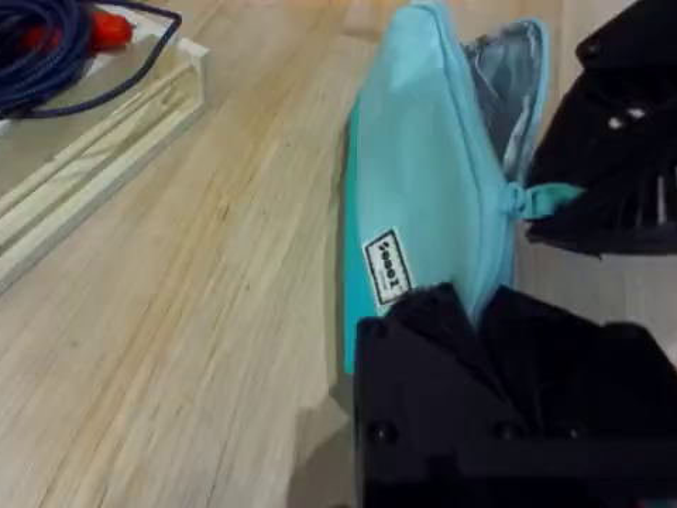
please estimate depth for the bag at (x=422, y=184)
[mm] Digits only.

222

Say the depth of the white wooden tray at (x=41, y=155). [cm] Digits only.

27

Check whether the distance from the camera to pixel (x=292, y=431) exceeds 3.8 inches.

Yes.

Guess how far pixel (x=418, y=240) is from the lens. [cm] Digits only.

21

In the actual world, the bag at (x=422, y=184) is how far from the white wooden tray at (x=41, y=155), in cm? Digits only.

20

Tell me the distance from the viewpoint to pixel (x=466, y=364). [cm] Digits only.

15

